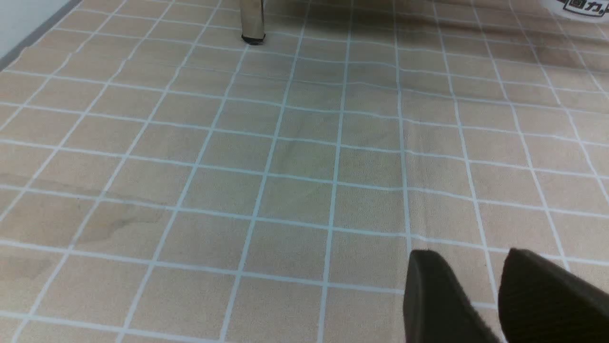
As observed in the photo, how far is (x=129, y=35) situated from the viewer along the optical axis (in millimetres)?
430

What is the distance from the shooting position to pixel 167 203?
284mm

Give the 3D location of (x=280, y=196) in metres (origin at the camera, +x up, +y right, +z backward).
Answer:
(-0.013, -0.018, -0.294)

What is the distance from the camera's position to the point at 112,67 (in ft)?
1.278

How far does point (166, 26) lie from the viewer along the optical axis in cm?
44.7

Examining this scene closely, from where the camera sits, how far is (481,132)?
35.7 cm

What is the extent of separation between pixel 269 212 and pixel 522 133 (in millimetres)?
226

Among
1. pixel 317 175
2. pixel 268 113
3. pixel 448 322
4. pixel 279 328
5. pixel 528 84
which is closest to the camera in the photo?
pixel 448 322

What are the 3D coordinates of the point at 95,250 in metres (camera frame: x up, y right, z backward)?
(-0.044, -0.125, -0.256)

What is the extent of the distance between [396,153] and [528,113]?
14.1 centimetres

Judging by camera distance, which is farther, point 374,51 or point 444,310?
point 374,51

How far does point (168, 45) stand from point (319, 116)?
0.176 metres

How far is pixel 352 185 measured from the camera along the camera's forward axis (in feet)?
1.000

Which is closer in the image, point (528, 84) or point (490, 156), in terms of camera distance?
point (490, 156)

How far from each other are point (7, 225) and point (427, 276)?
10.55 inches

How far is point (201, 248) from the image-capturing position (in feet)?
0.855

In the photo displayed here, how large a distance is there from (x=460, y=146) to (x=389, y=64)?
0.415 feet

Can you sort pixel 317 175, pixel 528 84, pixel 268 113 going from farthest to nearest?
1. pixel 528 84
2. pixel 268 113
3. pixel 317 175

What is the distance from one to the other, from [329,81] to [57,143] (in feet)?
0.750

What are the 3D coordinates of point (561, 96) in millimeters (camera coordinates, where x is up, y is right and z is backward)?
(75, 237, -403)

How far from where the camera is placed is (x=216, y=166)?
0.311 m

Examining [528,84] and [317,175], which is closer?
[317,175]

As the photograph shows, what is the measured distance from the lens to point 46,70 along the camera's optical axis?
37.9cm
